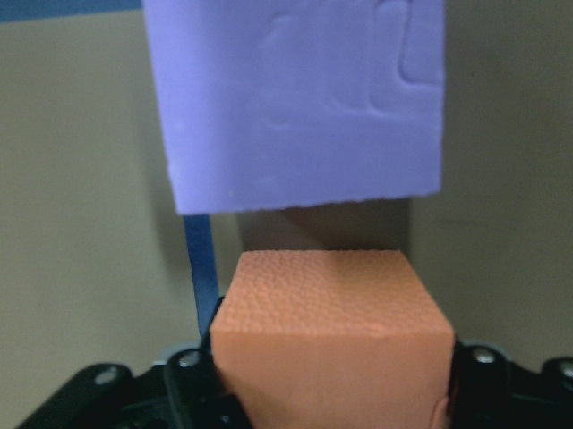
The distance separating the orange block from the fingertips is 2.2 inches.
